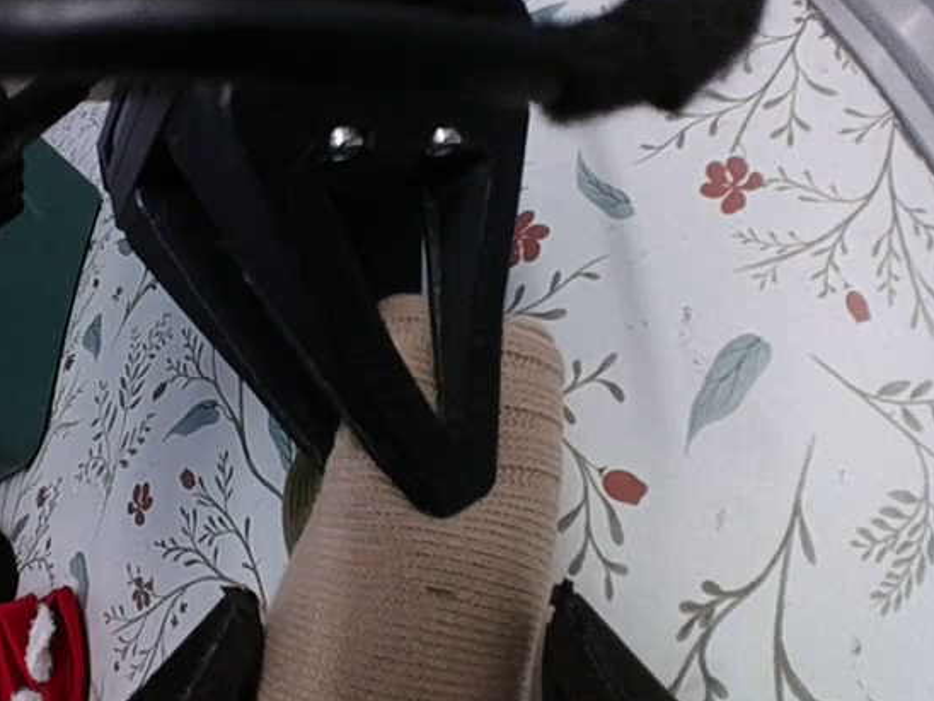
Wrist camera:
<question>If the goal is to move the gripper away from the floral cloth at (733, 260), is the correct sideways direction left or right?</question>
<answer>Left</answer>
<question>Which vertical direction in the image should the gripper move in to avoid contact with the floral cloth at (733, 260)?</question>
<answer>Down</answer>
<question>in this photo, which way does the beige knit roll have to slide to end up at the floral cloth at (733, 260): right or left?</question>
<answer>Right</answer>
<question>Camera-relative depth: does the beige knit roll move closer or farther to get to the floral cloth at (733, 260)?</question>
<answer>Farther</answer>
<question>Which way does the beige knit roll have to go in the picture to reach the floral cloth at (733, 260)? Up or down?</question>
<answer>Up</answer>
